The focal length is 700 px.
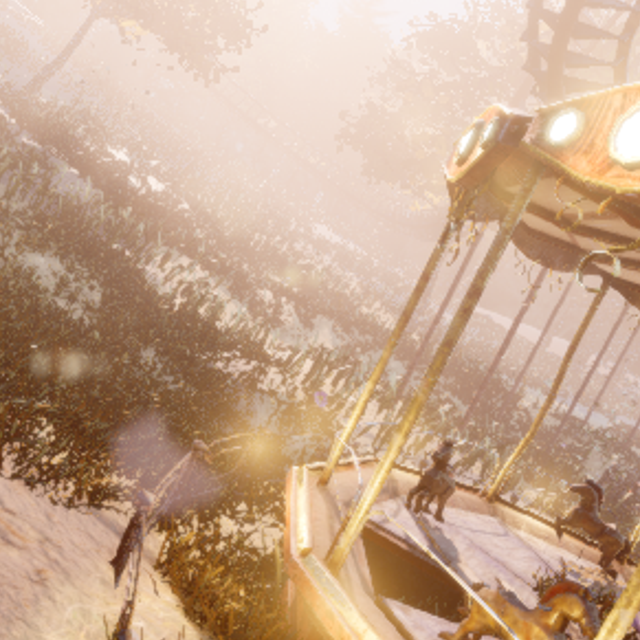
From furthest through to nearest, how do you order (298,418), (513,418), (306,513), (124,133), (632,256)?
1. (124,133)
2. (513,418)
3. (298,418)
4. (632,256)
5. (306,513)

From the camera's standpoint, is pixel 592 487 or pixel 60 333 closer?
pixel 592 487

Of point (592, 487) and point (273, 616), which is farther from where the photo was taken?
point (592, 487)

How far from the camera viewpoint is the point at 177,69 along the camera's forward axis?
2545 inches

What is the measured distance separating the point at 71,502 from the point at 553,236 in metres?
5.95

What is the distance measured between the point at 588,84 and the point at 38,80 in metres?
24.1

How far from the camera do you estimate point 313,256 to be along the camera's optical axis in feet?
140

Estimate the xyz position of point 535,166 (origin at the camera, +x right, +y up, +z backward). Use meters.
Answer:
(1.45, 1.08, -5.24)

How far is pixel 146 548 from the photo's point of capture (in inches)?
286

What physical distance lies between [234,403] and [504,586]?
694 cm

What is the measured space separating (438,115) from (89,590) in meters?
36.1

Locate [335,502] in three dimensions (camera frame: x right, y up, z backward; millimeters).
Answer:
(100, -1800, -7107)

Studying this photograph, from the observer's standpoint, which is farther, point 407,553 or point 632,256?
point 632,256

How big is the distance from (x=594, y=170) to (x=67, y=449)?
5443 mm

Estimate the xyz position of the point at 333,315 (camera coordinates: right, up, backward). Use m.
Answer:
(0.34, 0.21, -30.04)

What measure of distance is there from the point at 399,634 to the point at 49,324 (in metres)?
7.03

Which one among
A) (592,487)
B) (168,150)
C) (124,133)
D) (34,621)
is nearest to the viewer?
(34,621)

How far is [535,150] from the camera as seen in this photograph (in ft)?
16.0

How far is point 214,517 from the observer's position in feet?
30.1

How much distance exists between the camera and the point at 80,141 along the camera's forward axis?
3268cm

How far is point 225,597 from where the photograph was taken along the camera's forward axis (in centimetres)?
702

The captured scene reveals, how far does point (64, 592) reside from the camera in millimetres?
4843

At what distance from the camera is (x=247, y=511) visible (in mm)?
10122
